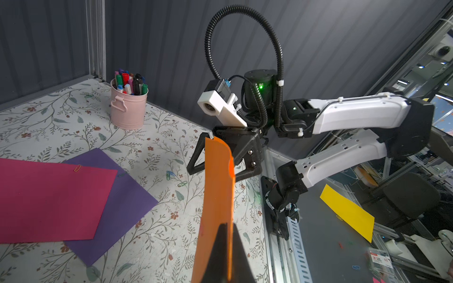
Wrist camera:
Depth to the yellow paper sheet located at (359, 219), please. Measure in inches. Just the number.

25.5

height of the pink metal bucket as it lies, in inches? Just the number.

4.1

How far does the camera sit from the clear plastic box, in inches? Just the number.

19.8

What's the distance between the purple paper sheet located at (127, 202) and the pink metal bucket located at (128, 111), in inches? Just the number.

9.5

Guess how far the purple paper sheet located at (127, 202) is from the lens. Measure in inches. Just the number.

13.9

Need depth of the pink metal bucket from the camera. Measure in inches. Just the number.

18.0

